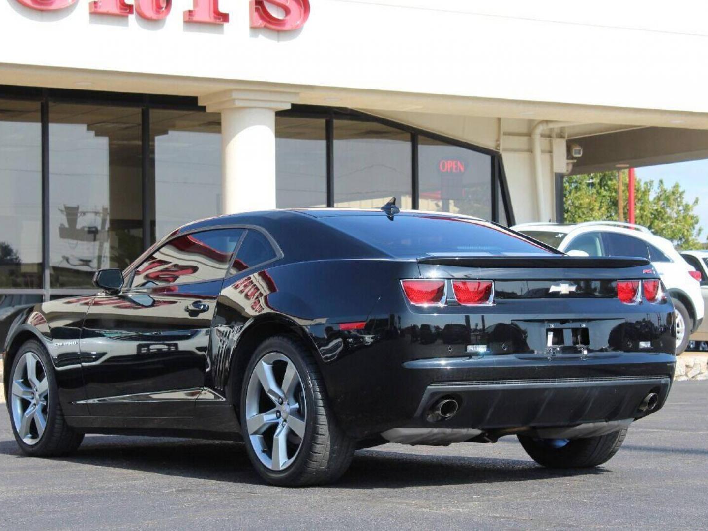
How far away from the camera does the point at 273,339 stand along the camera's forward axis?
244 inches

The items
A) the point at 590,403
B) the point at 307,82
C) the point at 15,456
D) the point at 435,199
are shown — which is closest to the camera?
the point at 590,403

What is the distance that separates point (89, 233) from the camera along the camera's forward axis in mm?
18802

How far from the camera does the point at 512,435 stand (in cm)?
954

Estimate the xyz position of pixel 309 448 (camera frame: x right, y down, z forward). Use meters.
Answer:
(-0.21, 0.85, 5.92)

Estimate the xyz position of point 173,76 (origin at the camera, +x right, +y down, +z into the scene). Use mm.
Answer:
(-2386, -2496, 16741)

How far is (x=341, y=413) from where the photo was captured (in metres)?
5.85

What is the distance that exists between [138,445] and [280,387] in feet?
8.93

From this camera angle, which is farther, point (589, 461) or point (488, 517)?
point (589, 461)

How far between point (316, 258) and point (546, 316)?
1.16 metres

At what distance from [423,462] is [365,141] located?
14.4 m

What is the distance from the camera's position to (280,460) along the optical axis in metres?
6.08

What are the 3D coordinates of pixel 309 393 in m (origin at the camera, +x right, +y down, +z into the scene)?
(-0.21, 0.60, 5.92)

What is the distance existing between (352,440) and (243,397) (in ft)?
2.17

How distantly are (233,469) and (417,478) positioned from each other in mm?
1076

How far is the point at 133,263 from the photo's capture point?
7.64 metres

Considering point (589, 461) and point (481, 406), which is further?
point (589, 461)

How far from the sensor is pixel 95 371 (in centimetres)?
737

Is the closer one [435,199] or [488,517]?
[488,517]

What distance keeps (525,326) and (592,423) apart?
720 mm

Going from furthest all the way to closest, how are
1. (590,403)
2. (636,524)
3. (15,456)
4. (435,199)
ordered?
(435,199)
(15,456)
(590,403)
(636,524)

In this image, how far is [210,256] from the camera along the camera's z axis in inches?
274

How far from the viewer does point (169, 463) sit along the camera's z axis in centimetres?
736
